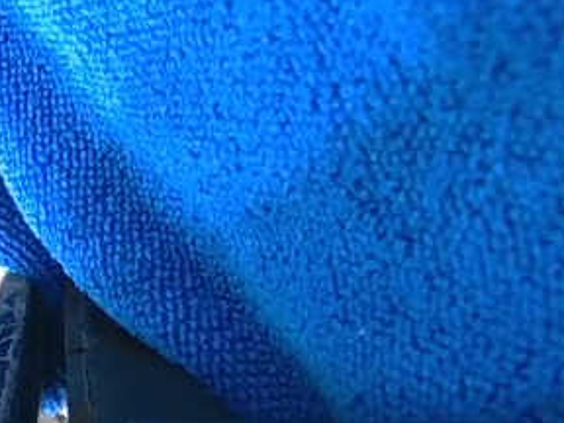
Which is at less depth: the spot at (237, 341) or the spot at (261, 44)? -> In this photo, of the spot at (237, 341) and the spot at (261, 44), the one closer to the camera is the spot at (261, 44).
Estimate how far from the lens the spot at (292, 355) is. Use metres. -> Looking through the camera, the spot at (292, 355) is about 0.103 m away.
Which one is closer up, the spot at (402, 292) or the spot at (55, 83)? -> Between the spot at (402, 292) and the spot at (55, 83), the lens is nearest to the spot at (402, 292).
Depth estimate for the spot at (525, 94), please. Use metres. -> Relative to the camera, the spot at (525, 94) sits at a depth of 0.066 m.
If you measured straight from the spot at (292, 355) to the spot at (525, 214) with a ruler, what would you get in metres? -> As the crow flies, the spot at (292, 355) to the spot at (525, 214) is 0.040 m.
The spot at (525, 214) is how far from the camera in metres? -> The photo places the spot at (525, 214) at a depth of 0.071 m.
